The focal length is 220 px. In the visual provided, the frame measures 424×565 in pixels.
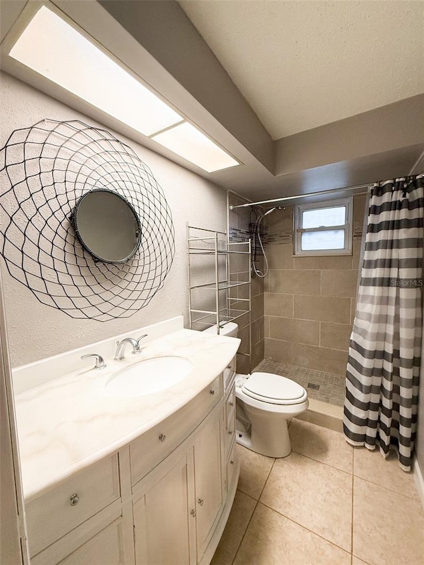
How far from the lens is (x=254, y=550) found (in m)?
1.08

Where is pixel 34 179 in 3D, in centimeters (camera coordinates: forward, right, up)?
(90, -74, 42)

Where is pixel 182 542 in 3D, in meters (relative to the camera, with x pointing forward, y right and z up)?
(0.86, -0.12, -1.02)

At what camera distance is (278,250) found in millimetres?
2812

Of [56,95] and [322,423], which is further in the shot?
[322,423]

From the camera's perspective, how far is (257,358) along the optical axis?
9.11 feet

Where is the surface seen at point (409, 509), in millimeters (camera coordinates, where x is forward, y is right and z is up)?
(1245, 1123, -1295)

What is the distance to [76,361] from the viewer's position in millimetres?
1030

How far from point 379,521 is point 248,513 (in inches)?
27.7

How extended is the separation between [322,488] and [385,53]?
2404 millimetres

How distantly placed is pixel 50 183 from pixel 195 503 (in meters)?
1.50

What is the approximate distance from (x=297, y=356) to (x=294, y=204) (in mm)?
1887

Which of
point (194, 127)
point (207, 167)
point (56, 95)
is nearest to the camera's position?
point (56, 95)

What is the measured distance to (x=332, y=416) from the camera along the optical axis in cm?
184

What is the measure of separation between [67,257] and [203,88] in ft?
3.24

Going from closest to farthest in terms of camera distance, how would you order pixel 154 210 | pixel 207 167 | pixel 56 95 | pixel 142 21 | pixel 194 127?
pixel 142 21 < pixel 56 95 < pixel 194 127 < pixel 154 210 < pixel 207 167

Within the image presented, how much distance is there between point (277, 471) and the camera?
150 centimetres

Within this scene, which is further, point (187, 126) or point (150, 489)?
point (187, 126)

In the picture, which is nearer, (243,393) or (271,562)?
(271,562)

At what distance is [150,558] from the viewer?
0.74 m

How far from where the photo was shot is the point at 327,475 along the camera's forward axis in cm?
146

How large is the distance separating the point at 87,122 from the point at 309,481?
8.08 feet

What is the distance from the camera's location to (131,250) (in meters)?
1.25
